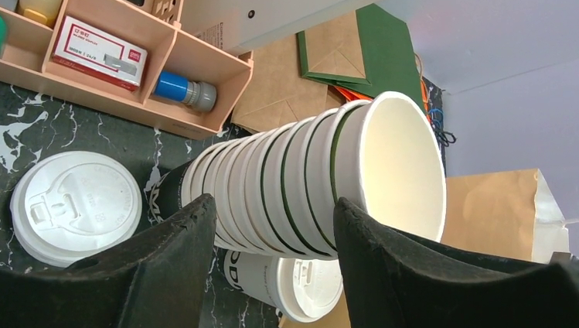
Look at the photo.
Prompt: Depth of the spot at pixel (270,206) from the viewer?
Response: 19.0 centimetres

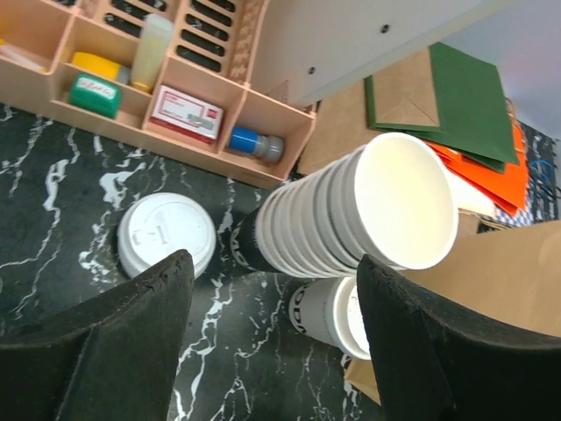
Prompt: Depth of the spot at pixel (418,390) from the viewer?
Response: 8.5 centimetres

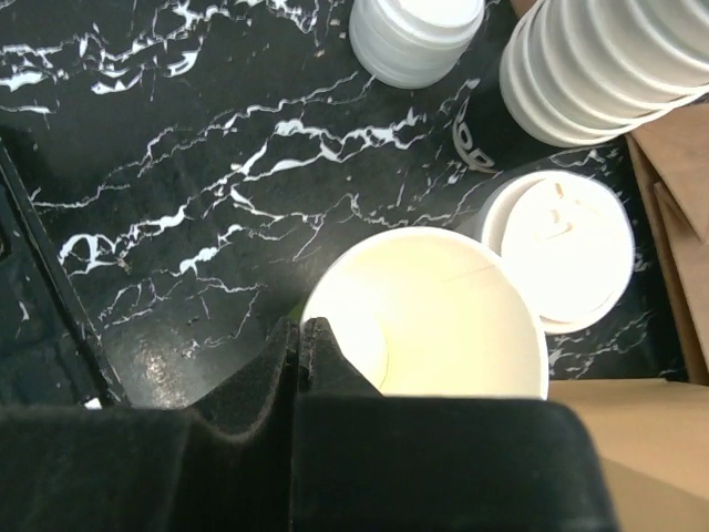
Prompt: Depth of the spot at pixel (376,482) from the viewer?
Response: 3.0 centimetres

